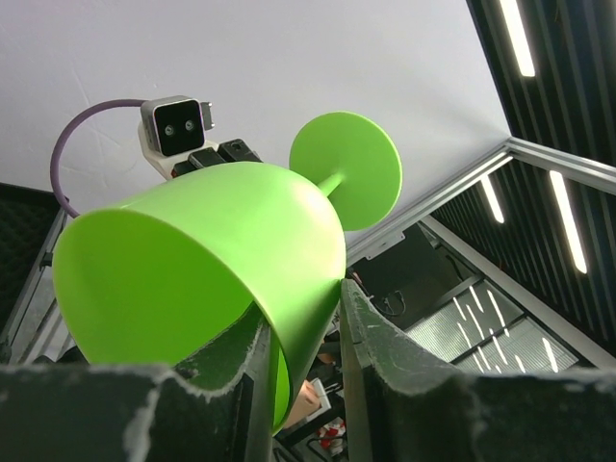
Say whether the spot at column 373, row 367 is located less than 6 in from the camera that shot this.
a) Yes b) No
a
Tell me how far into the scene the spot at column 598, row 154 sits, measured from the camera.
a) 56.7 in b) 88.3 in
b
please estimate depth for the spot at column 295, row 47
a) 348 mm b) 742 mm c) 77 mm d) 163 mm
b
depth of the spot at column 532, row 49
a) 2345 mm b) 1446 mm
a
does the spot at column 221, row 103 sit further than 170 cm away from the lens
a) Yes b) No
b
